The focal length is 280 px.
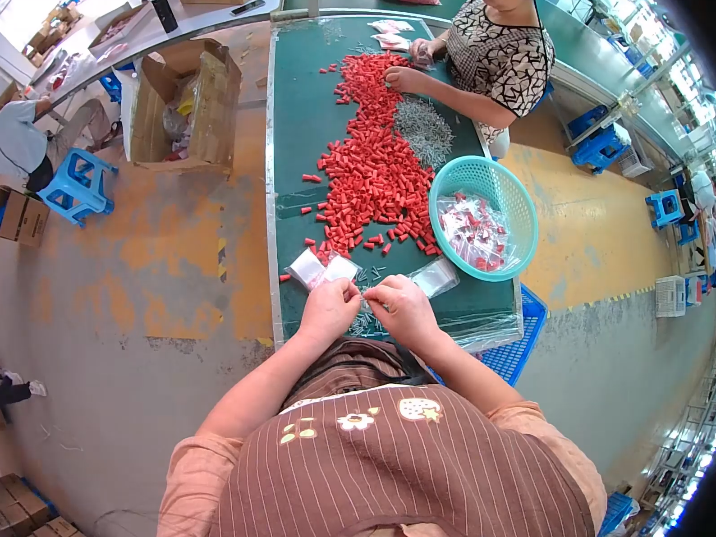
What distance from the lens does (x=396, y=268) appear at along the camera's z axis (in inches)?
23.84

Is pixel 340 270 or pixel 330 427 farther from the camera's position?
pixel 340 270

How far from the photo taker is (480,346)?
0.603 m

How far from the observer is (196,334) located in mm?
1242

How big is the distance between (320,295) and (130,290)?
147.2cm

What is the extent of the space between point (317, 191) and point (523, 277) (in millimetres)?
1483

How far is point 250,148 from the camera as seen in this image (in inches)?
53.19

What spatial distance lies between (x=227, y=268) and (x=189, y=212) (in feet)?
1.383

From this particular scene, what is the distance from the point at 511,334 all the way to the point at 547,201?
4.748ft

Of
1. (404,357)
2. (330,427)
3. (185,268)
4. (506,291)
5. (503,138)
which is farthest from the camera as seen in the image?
(185,268)

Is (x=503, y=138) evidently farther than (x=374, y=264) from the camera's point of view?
Yes

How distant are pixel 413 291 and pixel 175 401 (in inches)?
56.22

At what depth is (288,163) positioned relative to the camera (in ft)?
2.058

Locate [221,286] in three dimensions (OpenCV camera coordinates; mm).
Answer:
(-689, 93, 1292)

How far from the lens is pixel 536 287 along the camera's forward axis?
162.7 cm

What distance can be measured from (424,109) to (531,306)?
1.023 meters

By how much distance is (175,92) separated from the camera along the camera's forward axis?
107.4cm

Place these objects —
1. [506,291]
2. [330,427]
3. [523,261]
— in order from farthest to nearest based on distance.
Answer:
[506,291]
[523,261]
[330,427]

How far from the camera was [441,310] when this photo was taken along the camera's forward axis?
60.1 cm

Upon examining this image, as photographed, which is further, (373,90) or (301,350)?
(373,90)

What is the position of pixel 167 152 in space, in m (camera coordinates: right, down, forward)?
(-1.022, -0.650, 1.164)

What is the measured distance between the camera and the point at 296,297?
579 millimetres

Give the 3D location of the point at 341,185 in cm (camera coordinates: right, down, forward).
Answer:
(-3.4, -18.4, 60.4)
